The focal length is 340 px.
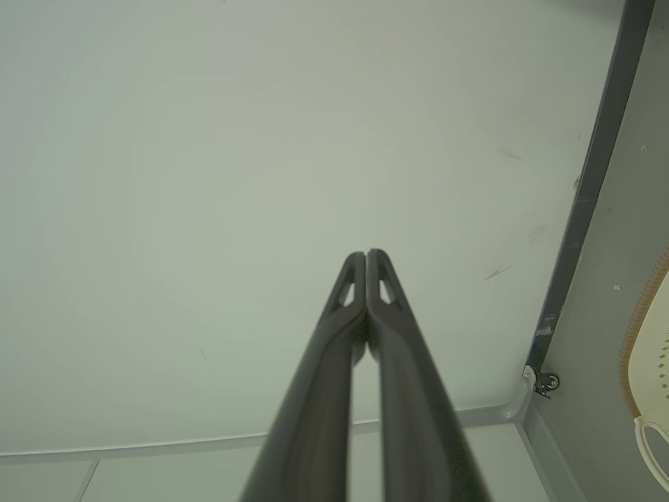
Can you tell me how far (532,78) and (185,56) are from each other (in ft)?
1.641

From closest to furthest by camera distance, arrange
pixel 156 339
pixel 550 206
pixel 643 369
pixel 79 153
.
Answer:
pixel 643 369
pixel 79 153
pixel 550 206
pixel 156 339

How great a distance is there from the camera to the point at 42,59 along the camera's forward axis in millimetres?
438

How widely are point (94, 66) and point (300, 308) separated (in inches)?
20.75

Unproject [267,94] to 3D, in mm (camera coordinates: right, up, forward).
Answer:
(-95, 225, 494)

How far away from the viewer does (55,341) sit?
0.725 meters

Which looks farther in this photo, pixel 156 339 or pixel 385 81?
pixel 156 339

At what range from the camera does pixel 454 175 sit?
0.588m

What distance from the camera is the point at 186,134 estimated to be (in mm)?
520

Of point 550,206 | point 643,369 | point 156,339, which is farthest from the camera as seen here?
point 156,339

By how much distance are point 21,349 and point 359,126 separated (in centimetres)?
82.3

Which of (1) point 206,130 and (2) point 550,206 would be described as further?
(2) point 550,206

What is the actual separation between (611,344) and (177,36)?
2.803ft

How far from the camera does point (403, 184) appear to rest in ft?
1.944

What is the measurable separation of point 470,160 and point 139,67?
1.689 feet

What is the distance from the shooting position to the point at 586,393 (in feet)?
2.244

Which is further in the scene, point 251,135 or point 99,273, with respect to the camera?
point 99,273

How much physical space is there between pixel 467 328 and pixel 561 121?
0.492 meters

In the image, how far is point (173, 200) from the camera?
22.71 inches

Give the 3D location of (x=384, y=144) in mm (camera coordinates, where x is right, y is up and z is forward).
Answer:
(82, 171, 548)

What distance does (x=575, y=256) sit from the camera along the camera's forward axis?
26.52 inches

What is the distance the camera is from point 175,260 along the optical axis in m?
0.644

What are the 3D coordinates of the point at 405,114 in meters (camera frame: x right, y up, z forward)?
(0.111, 0.210, 0.520)
